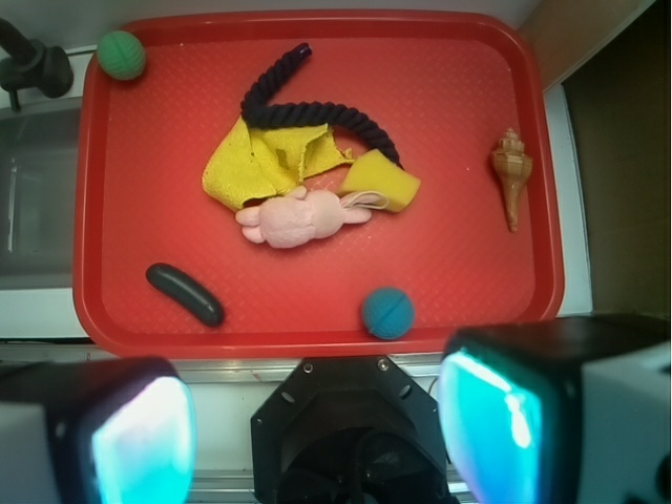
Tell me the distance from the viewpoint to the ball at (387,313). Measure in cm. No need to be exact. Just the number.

27

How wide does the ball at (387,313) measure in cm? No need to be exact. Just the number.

4

